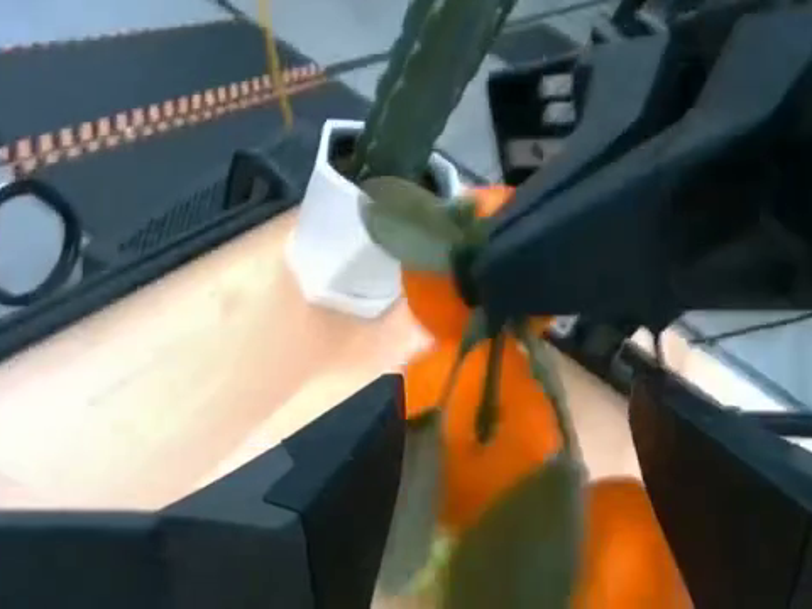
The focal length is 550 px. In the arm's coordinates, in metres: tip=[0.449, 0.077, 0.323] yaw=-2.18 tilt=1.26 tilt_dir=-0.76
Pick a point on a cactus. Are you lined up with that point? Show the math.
Cactus: at (452, 27)
Where the gripper would land if it went straight down: (516, 405)
Gap right in the image ≈ -0.016 m
Gap up in the image ≈ 0.329 m
Image right, in the arm's axes = (cos(yaw), sin(yaw)) = (cos(-2.18), sin(-2.18)) = (-0.572, -0.820)
Image up, in the arm's axes = (-sin(yaw), cos(yaw)) = (0.820, -0.572)
Move = gap right × image right + gap up × image up = -0.016 × (-0.572, -0.820) + 0.329 × (0.820, -0.572) = (0.279, -0.175) m
Target = tip + move = (0.449, 0.077) + (0.279, -0.175) = (0.728, -0.098) m
Length of the move = √(0.279² + (-0.175)²) = 0.329 m
Lined up (within 0.02 m)? 0.329 ≥ 0.02, so no
